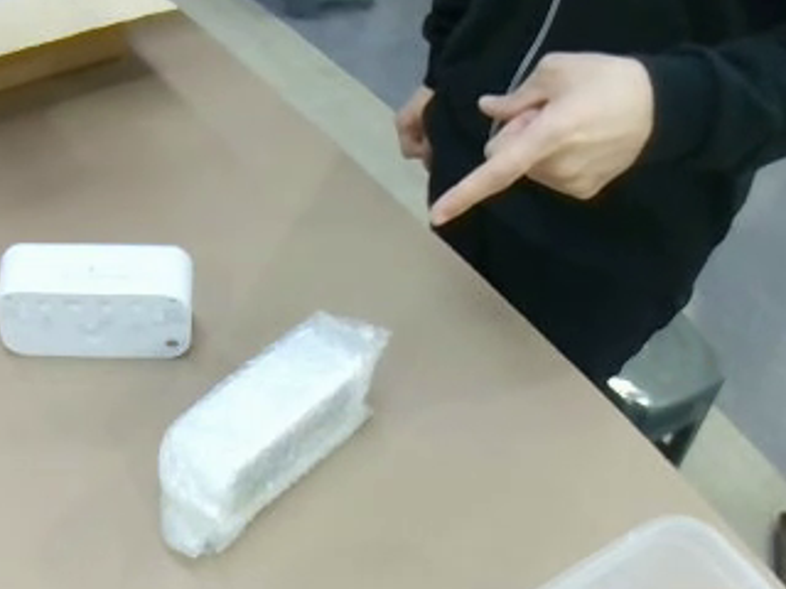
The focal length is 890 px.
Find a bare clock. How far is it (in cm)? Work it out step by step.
Location: (97, 303)
Edges: (93, 244), (93, 357)
Span in the image = 357 - 244 = 113 px
Real span: about 8.0 cm
Depth = focal length * real span / span in the image = 890 * 8.0 / 113 = 63.0 cm
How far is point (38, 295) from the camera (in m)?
0.572
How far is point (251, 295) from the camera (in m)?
0.685
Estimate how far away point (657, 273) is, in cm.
78.2
